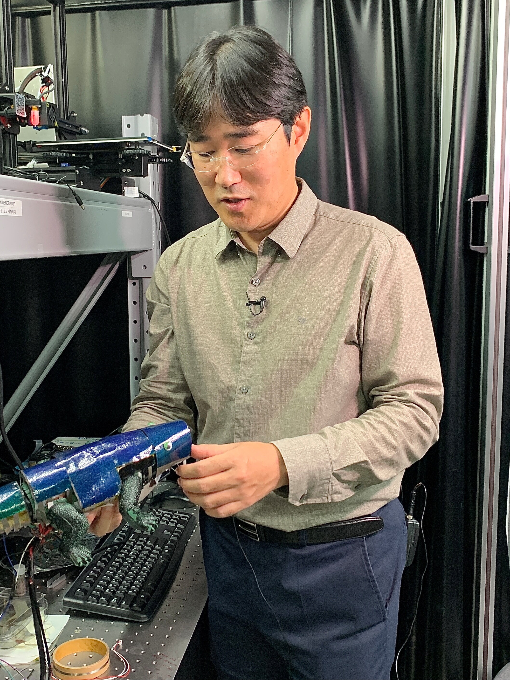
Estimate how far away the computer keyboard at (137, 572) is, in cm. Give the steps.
Edge pixels: (174, 510), (102, 614)
Physical span ~ 25.5 cm
Span in the image = sqrt((174 - 102)**2 + (614 - 510)**2) = 126 px
Focal length ~ 680 px
Depth = focal length * physical span / span in the image = 680 * 25.5 / 126 = 137.6 cm
